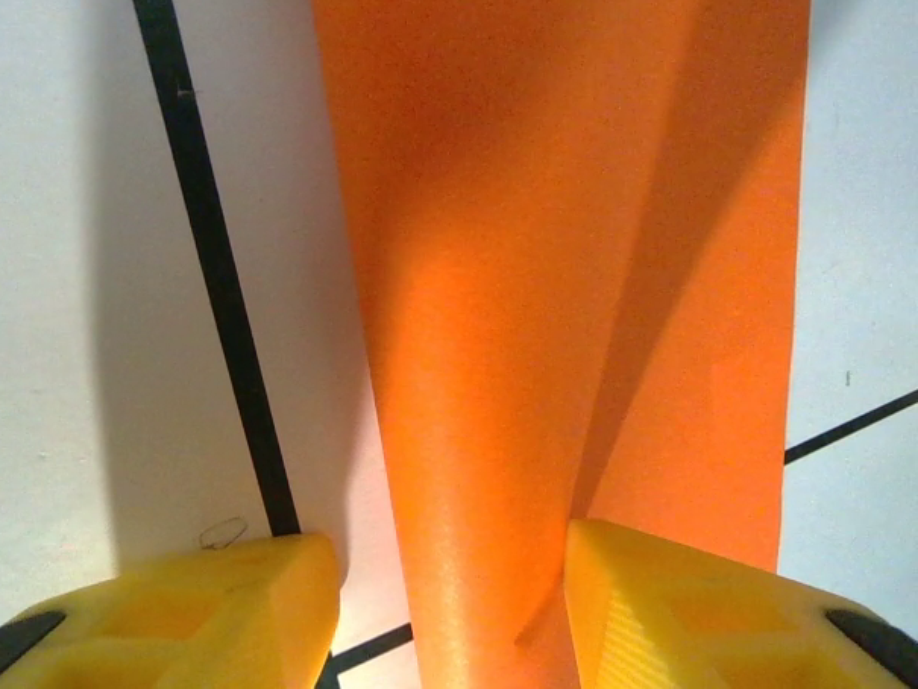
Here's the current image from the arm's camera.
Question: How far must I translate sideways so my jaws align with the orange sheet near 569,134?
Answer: right: 18 mm

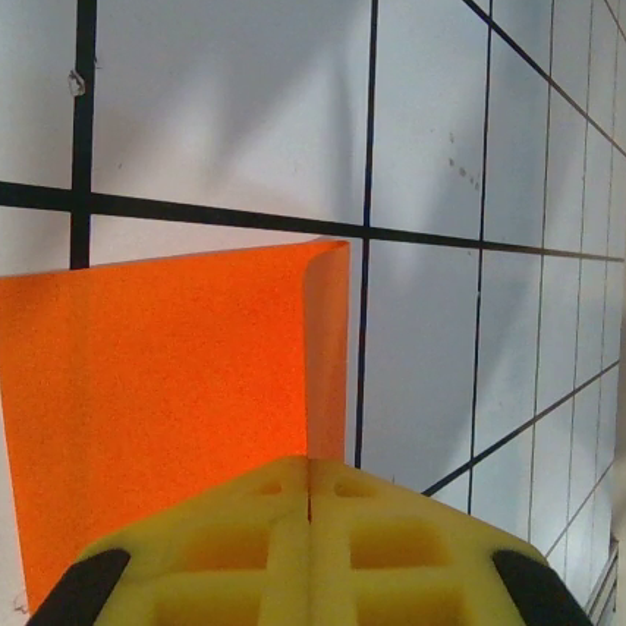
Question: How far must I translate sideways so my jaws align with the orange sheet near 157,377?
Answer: left: 29 mm

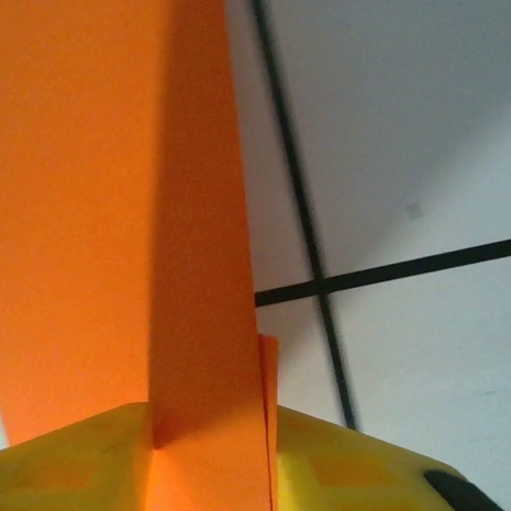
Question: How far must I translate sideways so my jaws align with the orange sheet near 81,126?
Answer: left: 29 mm

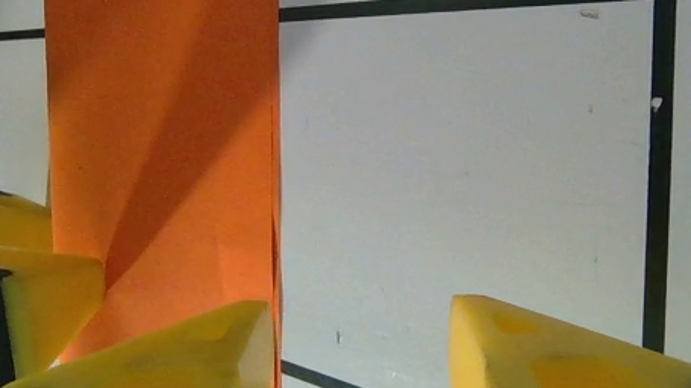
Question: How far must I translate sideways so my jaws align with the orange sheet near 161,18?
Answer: left: 60 mm

